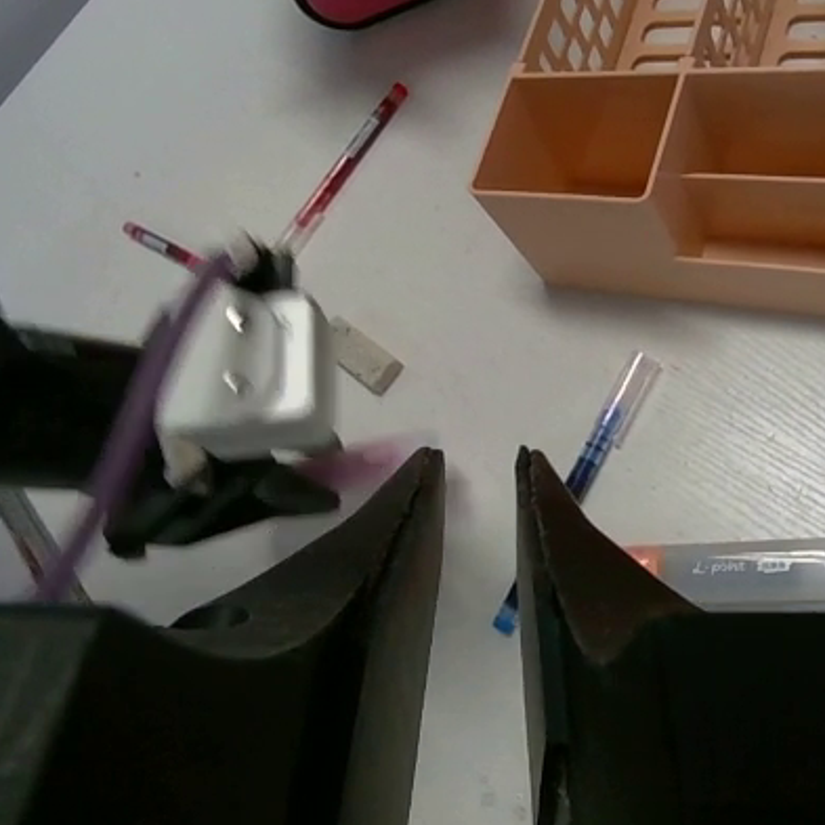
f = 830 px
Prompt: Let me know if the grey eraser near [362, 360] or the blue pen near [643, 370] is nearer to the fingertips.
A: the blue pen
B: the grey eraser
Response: A

